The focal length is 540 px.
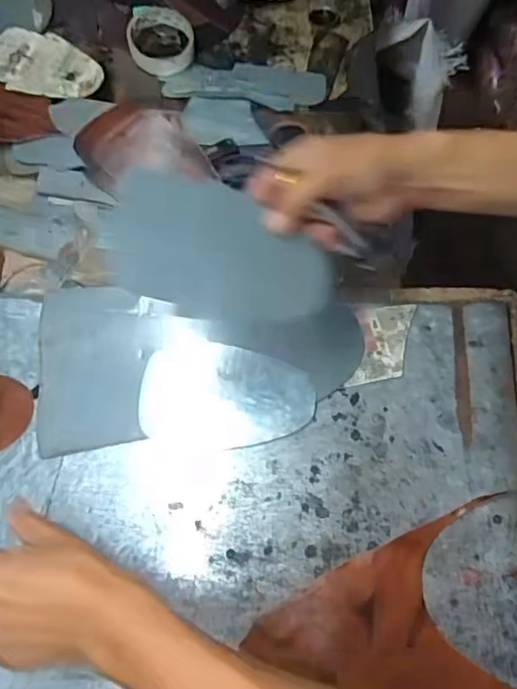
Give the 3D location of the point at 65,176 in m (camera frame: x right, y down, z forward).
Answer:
(-0.222, -0.194, 0.643)

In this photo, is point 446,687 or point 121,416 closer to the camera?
point 446,687

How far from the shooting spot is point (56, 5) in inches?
29.21

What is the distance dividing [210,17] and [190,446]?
0.617m

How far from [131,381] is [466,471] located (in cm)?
31.8

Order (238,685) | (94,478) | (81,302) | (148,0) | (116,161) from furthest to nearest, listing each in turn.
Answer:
1. (148,0)
2. (116,161)
3. (81,302)
4. (94,478)
5. (238,685)

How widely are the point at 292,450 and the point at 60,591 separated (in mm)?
220

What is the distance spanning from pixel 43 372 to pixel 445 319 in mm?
391

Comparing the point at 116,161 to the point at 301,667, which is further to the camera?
the point at 116,161

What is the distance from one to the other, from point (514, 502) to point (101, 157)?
562mm

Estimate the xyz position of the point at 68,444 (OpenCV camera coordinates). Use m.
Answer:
(-0.171, 0.091, 0.503)

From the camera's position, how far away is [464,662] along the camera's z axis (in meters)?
0.413

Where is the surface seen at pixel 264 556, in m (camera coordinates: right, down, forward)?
(0.006, 0.179, 0.454)

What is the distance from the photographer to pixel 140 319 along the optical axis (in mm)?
543

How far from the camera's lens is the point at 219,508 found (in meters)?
0.473

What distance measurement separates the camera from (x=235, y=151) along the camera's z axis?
25.67 inches

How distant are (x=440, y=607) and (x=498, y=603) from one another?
0.046 metres

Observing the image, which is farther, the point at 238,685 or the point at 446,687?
the point at 446,687

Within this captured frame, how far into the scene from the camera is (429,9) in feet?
6.207

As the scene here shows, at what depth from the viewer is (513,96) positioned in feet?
5.273

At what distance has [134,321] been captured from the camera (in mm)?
543

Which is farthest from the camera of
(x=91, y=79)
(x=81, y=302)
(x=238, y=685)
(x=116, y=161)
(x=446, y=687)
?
(x=91, y=79)

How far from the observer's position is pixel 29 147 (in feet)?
2.143
